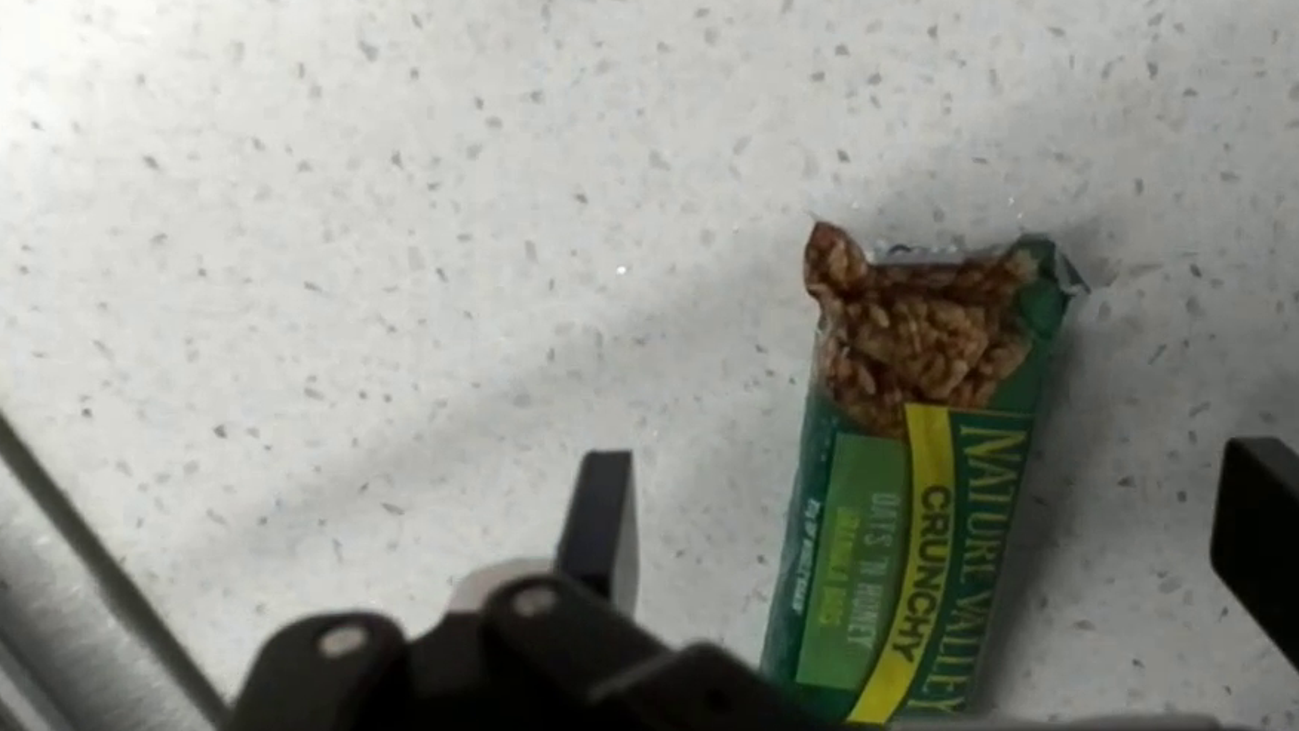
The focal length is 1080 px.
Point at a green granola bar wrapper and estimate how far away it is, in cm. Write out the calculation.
Pixel: (940, 323)
Edges: (798, 464), (1021, 487)
Span in the image = √((1021 − 798)² + (487 − 464)²) = 224 px
Physical span ≈ 4.0 cm
Distance = focal length × physical span ÷ span in the image = 1080 × 4.0 ÷ 224 = 19.3 cm
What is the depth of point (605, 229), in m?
0.205
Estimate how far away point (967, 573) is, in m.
0.199
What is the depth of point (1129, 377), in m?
0.210
